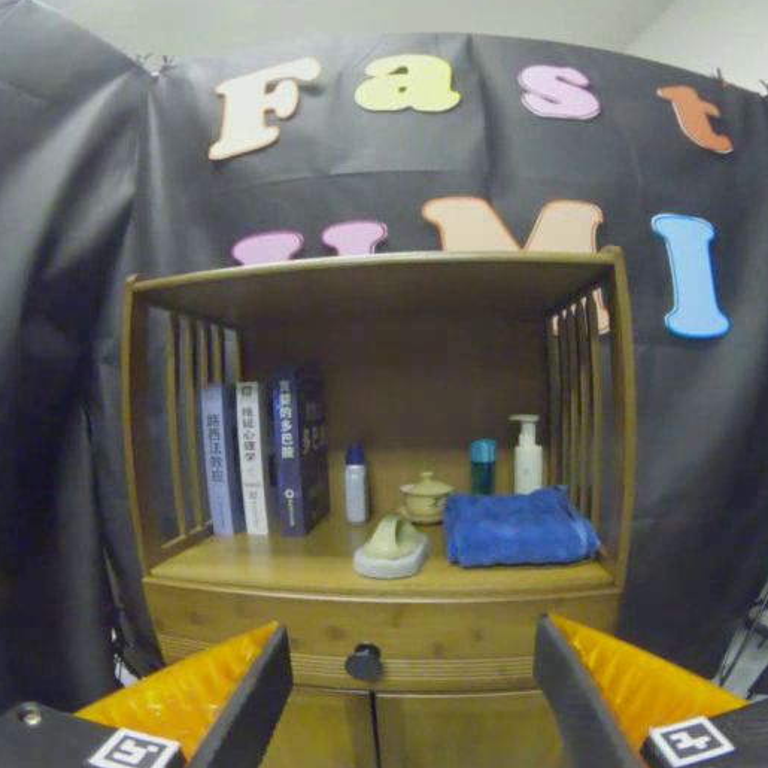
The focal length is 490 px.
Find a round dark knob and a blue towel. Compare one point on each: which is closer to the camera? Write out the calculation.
Round dark knob: at (363, 665), depth ≈ 44.6 cm
Blue towel: at (509, 531), depth ≈ 54.0 cm
Depths: 44.6 < 54.0
Closer: round dark knob
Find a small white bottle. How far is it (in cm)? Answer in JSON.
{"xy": [528, 457], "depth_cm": 73.8}
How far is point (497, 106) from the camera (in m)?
0.80
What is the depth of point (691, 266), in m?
0.83
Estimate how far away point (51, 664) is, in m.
0.65
